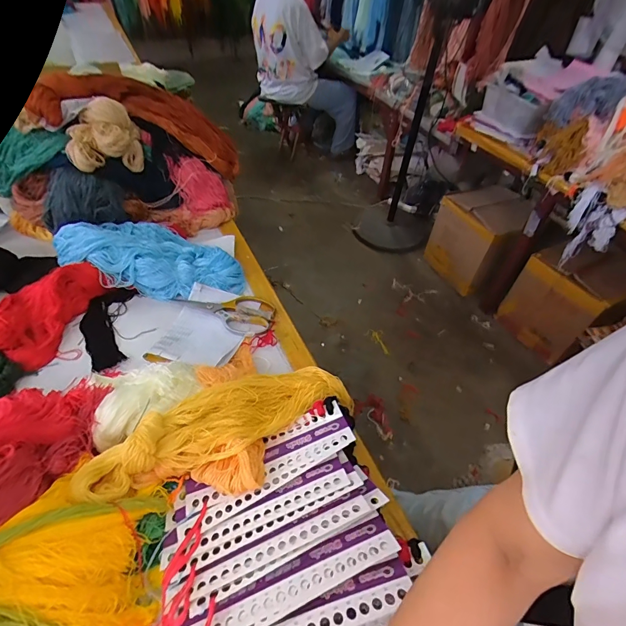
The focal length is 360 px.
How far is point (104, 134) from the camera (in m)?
0.740
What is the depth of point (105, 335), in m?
0.677
